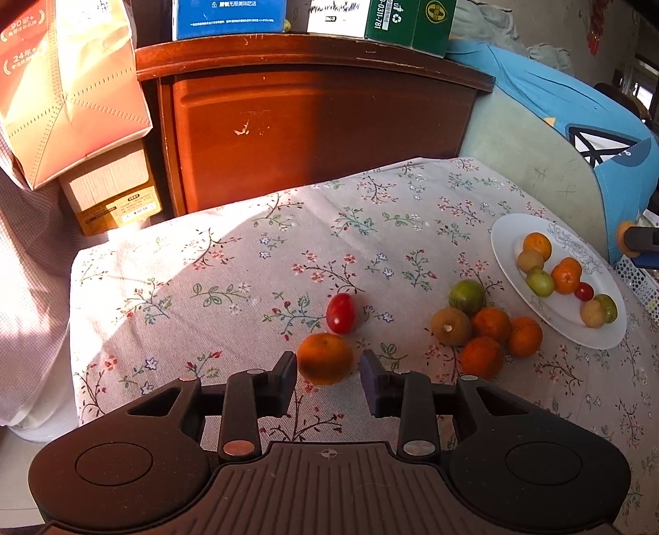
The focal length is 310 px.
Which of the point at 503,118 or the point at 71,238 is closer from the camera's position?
the point at 71,238

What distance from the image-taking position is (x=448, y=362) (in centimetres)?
20.1

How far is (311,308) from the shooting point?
219mm

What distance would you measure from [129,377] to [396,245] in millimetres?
246

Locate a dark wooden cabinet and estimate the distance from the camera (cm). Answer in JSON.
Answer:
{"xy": [321, 131], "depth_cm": 30.8}

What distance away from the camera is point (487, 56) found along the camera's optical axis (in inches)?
13.80

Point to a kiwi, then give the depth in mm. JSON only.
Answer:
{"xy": [450, 326], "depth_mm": 197}

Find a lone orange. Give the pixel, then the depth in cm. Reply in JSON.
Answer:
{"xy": [325, 355], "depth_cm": 15.1}

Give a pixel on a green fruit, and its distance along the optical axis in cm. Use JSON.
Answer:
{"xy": [466, 293], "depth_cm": 21.9}

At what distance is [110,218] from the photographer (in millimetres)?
348

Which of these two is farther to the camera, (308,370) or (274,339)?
(274,339)

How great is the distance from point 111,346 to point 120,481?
165mm

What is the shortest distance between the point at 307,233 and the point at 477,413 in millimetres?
231

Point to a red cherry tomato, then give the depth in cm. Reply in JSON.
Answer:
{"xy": [341, 312], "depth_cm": 20.1}

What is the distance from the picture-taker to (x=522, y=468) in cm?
4.7

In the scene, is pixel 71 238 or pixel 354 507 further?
pixel 71 238

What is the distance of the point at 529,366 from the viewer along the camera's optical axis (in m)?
0.20

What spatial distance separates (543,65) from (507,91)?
8.5cm

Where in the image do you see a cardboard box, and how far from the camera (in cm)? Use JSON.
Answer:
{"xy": [111, 193], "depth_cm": 31.4}

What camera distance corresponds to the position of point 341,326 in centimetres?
19.9

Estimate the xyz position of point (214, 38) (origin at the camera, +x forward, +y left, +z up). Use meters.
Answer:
(0.170, 0.090, 0.192)

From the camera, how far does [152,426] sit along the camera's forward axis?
0.202 ft

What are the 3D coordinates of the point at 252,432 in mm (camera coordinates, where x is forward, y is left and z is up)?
(67, 19, -36)
